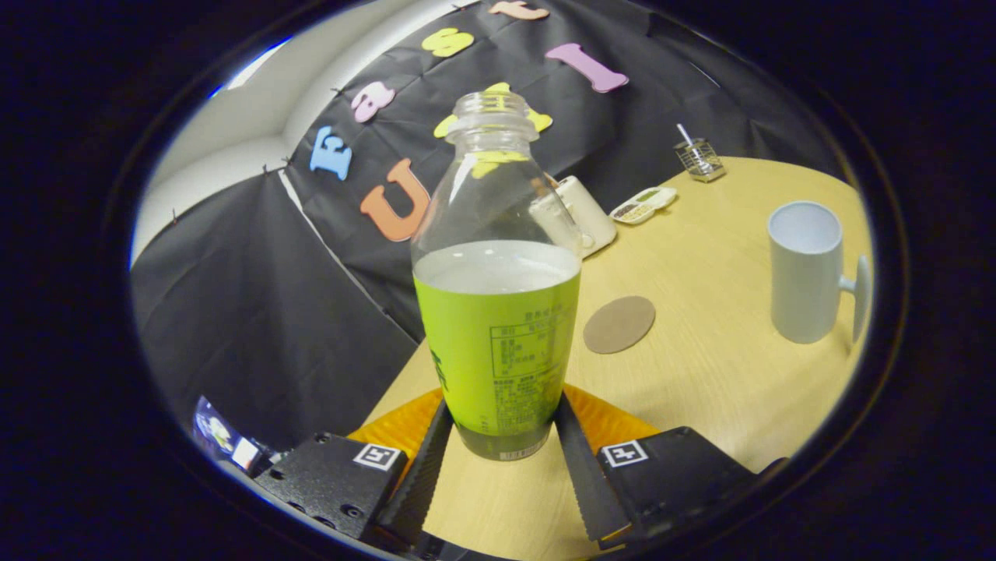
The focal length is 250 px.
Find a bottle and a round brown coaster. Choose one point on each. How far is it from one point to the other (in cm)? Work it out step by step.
Bottle: at (496, 240), depth ≈ 7.8 cm
Round brown coaster: at (620, 322), depth ≈ 28.2 cm
Gap across the image ≈ 15.9 cm
Depth gap = 28.2 - 7.8 = 20.4 cm
Straight-line distance = √(gap across the image² + depth gap²) = √(15.9² + 20.4²) = 25.9 cm
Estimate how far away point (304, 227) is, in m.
0.86
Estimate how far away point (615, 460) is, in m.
0.06
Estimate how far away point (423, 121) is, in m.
0.69
